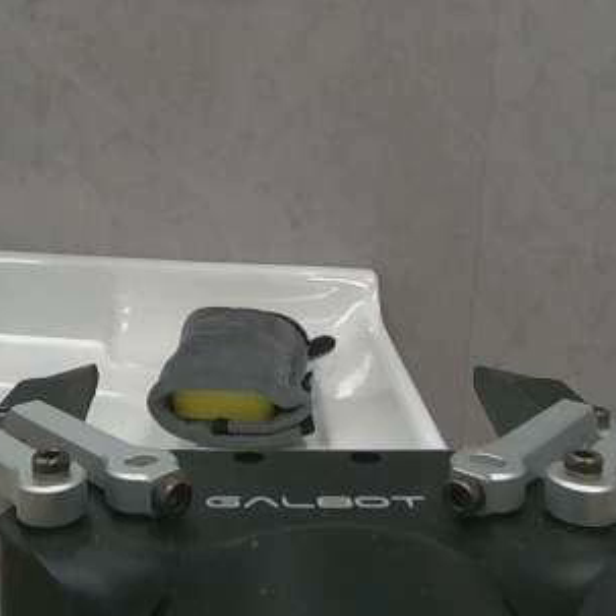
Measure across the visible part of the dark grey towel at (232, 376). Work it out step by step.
Actual size ≈ 9.5 cm
Opposite edges: (167, 361), (309, 395)
Size in the image = √((309 - 167)² + (395 - 361)²) = 146 px
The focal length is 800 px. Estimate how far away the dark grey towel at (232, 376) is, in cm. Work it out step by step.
Depth = focal length · actual size / size in the image = 800 · 9.5 / 146 = 52.1 cm
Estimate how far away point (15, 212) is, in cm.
69.2
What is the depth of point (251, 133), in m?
0.679
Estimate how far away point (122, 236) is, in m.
0.694
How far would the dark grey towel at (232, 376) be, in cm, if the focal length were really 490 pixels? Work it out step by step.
Depth = focal length · actual size / size in the image = 490 · 9.5 / 146 = 31.9 cm
